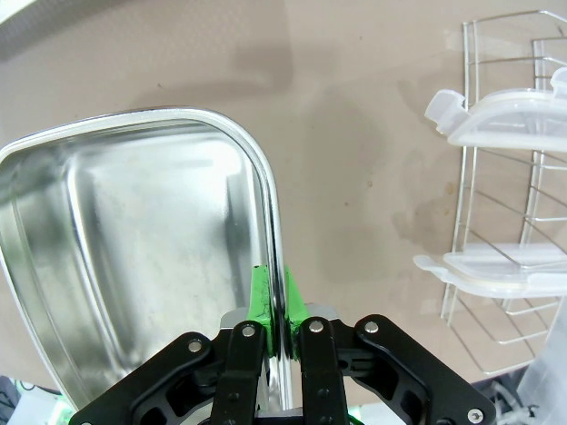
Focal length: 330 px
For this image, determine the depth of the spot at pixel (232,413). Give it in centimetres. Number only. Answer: 7.0
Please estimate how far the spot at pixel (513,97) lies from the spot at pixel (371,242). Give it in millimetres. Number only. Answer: 179
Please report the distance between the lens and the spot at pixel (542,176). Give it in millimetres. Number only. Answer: 261
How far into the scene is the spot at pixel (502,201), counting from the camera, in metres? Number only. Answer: 0.269
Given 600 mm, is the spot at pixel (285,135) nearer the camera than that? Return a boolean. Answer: True
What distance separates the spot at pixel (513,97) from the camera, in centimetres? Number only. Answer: 12.8
